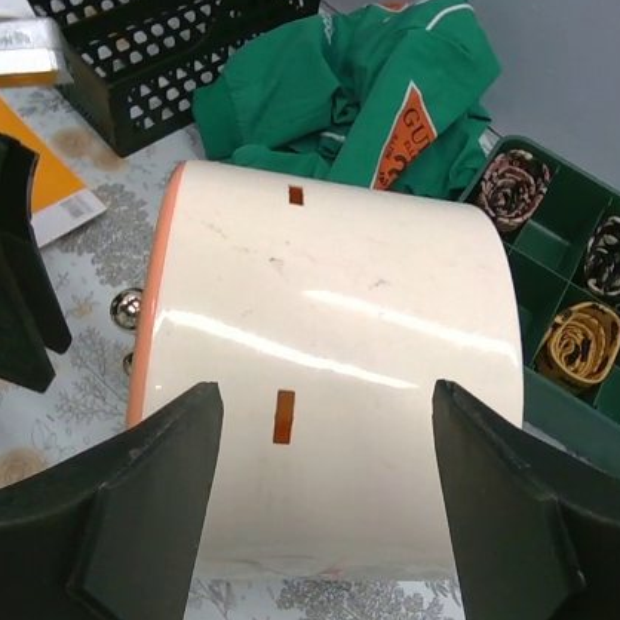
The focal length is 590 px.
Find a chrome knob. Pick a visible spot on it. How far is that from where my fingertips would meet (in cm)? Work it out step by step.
Where the fingertips would meet: pixel (325, 396), depth ≈ 14.9 cm
Chrome knob: pixel (125, 307), depth ≈ 27.6 cm
Forward = object depth − fingertip depth = 27.6 − 14.9 = 12.7 cm
Right of the fingertips ≈ -9.6 cm
Down from the fingertips ≈ -2.5 cm
Straight-line distance = √(forward² + right² + down²) = √(12.7² + (-9.6)² + (-2.5)²) = 16.1 cm
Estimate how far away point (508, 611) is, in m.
0.087
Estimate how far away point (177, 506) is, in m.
0.107
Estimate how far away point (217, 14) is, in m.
0.657
